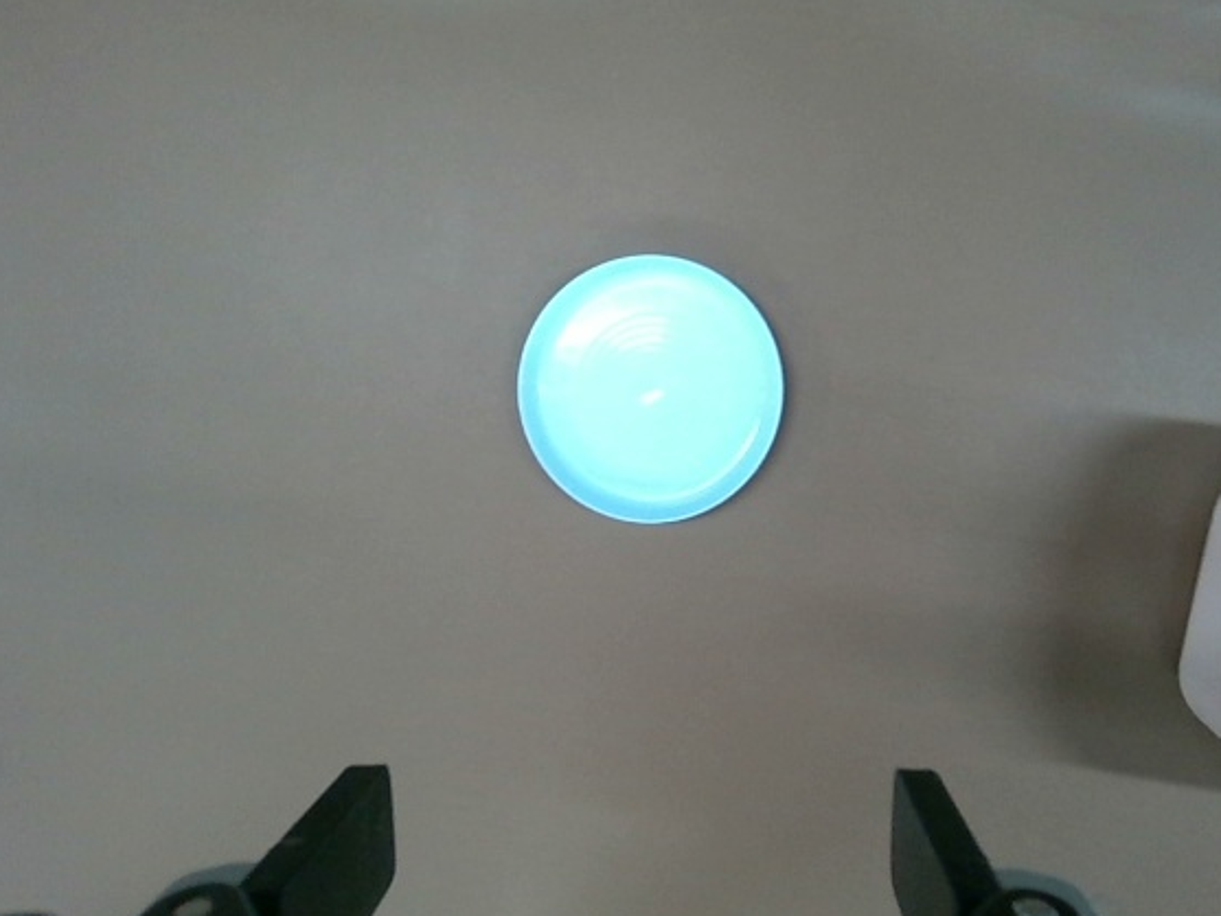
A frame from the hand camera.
| the light blue plate at <652, 388>_width | 184 millimetres |
